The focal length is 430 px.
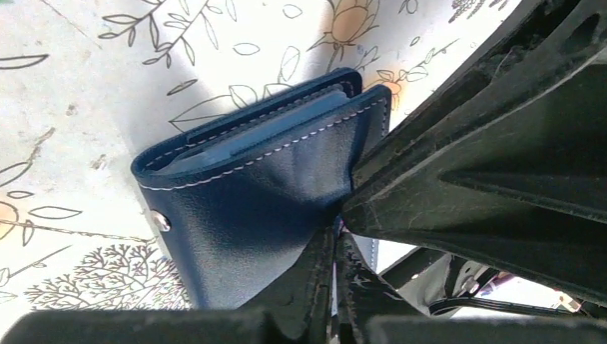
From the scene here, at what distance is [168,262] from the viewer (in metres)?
0.138

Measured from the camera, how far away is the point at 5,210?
3.96 inches

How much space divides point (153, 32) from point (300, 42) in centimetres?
4.0

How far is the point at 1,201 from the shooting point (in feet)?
0.325

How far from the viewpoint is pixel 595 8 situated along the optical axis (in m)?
0.074

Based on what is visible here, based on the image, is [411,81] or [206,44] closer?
[206,44]

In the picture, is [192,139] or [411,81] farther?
[411,81]

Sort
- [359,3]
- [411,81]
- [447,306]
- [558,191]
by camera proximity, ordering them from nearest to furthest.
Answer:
[558,191], [359,3], [411,81], [447,306]

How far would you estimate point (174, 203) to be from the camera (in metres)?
0.108

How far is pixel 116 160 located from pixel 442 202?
0.084m

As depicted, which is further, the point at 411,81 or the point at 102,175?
the point at 411,81

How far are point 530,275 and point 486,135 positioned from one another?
0.039 meters

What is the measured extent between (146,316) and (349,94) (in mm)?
109

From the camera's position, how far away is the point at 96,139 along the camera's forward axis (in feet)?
0.338

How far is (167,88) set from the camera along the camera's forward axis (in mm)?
106

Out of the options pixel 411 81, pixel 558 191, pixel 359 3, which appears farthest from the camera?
pixel 411 81

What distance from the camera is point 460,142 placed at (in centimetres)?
10.0

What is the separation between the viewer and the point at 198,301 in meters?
0.135

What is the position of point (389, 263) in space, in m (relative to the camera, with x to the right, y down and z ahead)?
(0.049, 0.052, 0.240)

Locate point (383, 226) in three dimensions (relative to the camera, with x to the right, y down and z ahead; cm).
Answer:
(2.4, 1.6, 12.4)

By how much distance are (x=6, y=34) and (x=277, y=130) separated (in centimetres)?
6.1

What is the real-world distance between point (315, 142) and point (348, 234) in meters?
0.032

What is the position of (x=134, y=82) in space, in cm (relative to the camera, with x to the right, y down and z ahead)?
(-3.8, -2.0, 10.1)
